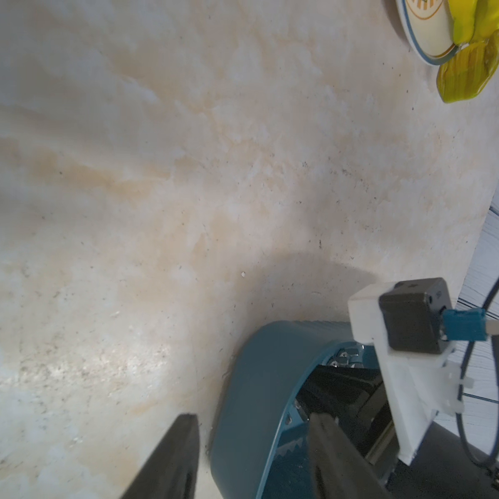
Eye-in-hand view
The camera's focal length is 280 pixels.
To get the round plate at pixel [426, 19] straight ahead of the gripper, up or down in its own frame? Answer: Up.
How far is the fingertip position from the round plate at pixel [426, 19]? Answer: About 34.3 centimeters.
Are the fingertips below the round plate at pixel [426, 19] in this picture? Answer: Yes.
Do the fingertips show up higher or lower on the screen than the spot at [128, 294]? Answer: Lower.
